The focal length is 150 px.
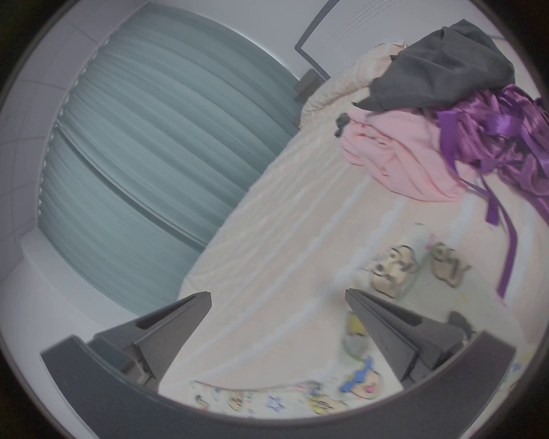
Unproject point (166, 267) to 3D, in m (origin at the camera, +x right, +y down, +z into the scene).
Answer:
(-1.067, 0.469, 1.234)

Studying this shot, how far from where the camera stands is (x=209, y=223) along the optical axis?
4.049ft

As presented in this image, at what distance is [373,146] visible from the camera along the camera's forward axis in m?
0.18

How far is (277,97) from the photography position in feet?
3.64

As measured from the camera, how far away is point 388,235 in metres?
0.14

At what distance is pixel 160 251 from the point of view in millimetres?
1177

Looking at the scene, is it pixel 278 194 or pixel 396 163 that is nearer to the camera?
pixel 396 163

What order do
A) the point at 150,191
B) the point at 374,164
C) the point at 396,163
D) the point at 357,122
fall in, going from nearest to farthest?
1. the point at 396,163
2. the point at 374,164
3. the point at 357,122
4. the point at 150,191

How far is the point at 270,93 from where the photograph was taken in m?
1.08

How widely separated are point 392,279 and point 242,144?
4.077ft

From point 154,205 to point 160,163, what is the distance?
358mm

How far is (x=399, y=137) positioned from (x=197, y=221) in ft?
4.44

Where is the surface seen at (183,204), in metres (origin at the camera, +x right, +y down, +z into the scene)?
(-0.765, -0.126, 1.125)

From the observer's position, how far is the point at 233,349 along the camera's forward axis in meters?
0.21

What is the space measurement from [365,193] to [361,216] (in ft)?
0.14

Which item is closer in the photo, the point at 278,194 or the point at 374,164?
the point at 374,164

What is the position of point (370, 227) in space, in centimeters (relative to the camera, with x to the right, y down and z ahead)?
(12.2, 0.9, 16.7)

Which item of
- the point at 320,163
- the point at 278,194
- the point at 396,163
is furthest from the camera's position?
the point at 278,194

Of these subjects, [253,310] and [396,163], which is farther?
[253,310]

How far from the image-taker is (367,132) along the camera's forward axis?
0.637 ft

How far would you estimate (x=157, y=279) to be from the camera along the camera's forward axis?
49.04 inches

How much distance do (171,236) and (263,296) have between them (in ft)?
4.25

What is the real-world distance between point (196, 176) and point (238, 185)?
0.36m
